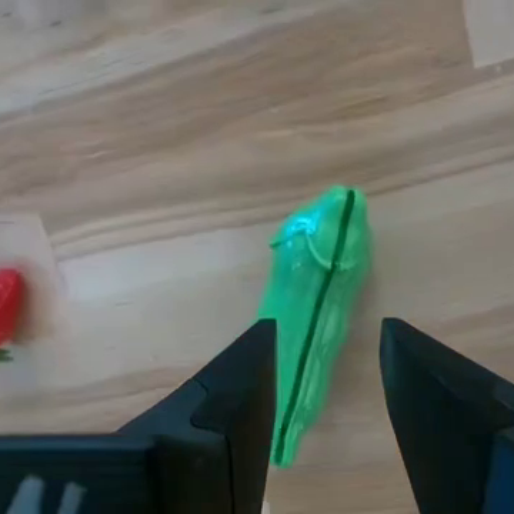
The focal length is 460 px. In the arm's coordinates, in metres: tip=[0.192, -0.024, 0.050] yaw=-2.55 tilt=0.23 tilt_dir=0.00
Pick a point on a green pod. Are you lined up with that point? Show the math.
Green pod: pixel (317, 314)
Where the gripper would land: (348, 286)
Error right in the image ≈ -0.010 m
Error up in the image ≈ -0.009 m
Image right, in the arm's axes = (cos(yaw), sin(yaw)) = (cos(-2.55), sin(-2.55)) = (-0.830, -0.558)
Image up, in the arm's axes = (-sin(yaw), cos(yaw)) = (0.558, -0.830)
Move = error right · image right + error up · image up = -0.010 · (-0.830, -0.558) + (-0.009) · (0.558, -0.830) = (0.003, 0.013) m
Goal = tip + move = (0.192, -0.024) + (0.003, 0.013) = (0.195, -0.011) m
Length of the move = √(0.003² + 0.013²) = 0.013 m
Lined up (within 0.02 m)? 0.013 < 0.02, so yes
